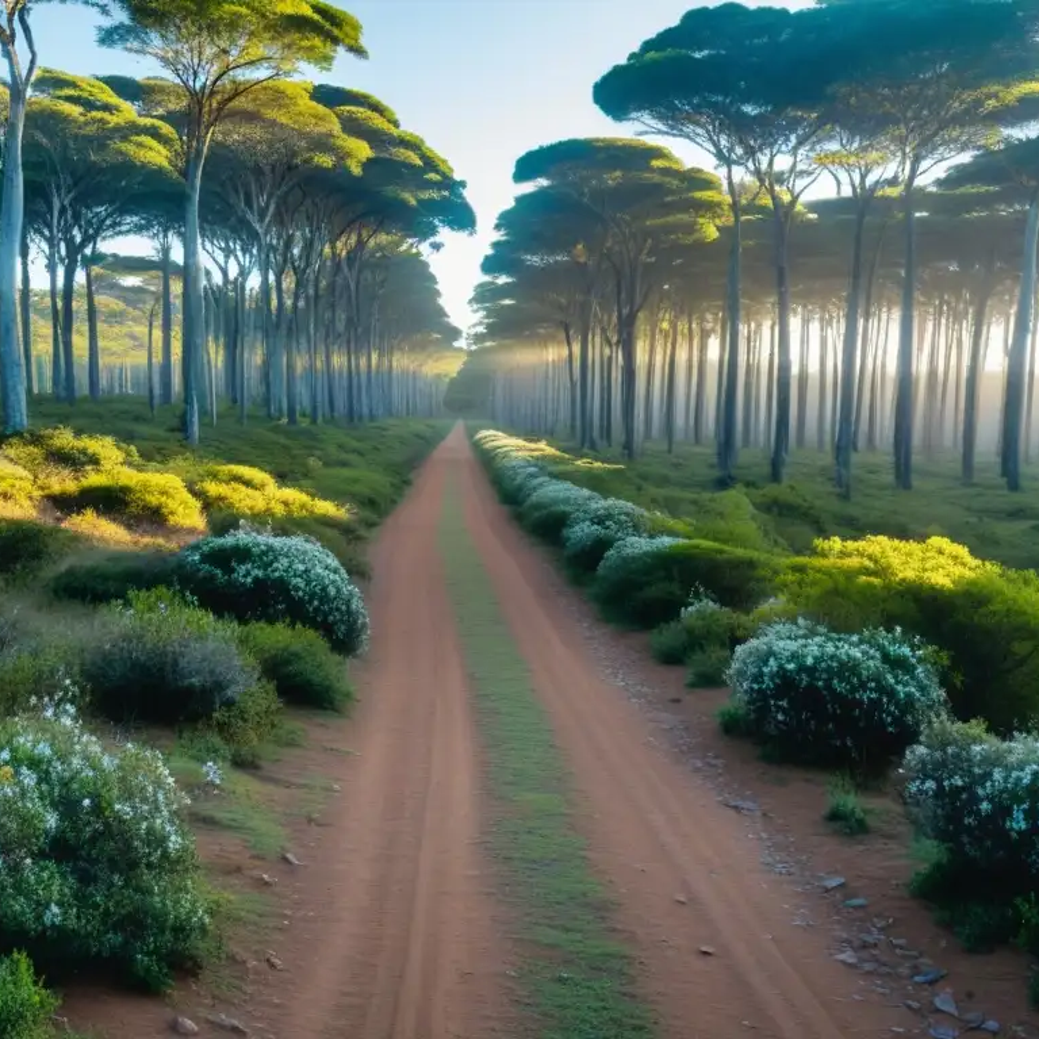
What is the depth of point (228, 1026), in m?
4.445
